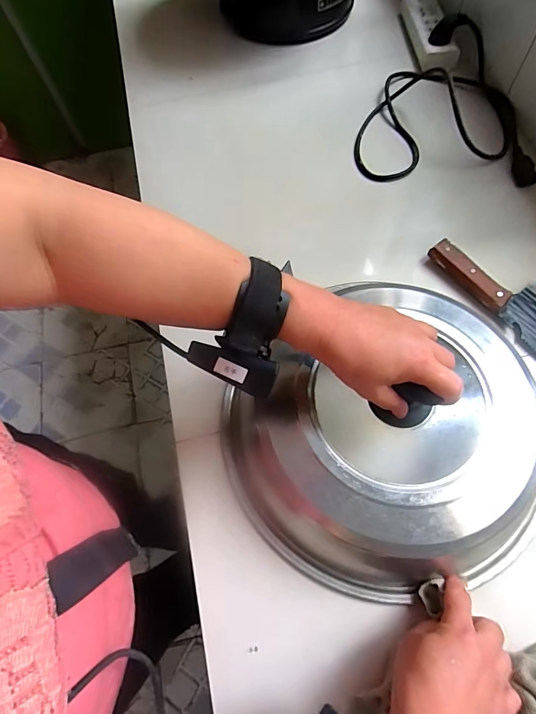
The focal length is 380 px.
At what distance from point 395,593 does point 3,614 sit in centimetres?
32.5

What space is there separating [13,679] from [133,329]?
50.35 inches

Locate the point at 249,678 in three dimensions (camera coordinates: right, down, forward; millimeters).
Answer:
(-17, 293, 340)

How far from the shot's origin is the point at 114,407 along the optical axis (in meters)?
1.266

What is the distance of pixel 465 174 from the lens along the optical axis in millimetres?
553

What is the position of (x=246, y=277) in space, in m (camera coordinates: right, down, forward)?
(-0.015, -0.054, 0.264)

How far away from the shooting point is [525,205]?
0.552m

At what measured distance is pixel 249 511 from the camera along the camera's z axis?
0.406 metres

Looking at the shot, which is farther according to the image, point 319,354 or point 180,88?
point 180,88

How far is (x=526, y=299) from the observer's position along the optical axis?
46.4 centimetres

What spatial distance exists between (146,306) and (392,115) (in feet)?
1.983

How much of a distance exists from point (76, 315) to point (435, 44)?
4.127 ft

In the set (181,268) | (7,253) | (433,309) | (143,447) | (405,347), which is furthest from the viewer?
(143,447)

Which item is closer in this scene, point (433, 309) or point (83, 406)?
point (433, 309)

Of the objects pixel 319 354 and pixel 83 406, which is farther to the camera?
pixel 83 406

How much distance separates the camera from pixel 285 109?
0.732 metres

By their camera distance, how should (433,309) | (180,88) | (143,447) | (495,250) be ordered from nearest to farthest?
(433,309), (495,250), (180,88), (143,447)

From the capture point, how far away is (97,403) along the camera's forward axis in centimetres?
127.6

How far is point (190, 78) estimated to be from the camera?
2.394ft

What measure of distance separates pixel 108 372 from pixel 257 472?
3.375 feet

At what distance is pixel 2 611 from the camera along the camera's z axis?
0.505ft

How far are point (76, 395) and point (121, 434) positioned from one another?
21.4 centimetres

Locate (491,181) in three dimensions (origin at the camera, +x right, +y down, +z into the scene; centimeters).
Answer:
(32.4, -25.4, 55.4)
